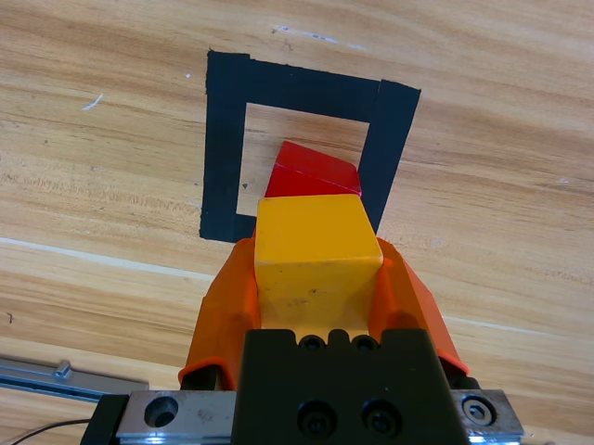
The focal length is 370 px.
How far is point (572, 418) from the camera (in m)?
0.273
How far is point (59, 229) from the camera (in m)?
0.224
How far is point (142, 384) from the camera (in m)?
0.286
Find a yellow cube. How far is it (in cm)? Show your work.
Location: (318, 252)
Endpoints: (255, 270), (381, 264)
Size in the image = √((381 - 255)² + (270 - 264)²) = 126 px
Physical size ≈ 4.1 cm
Depth = focal length · physical size / size in the image = 370 · 4.1 / 126 = 12.0 cm
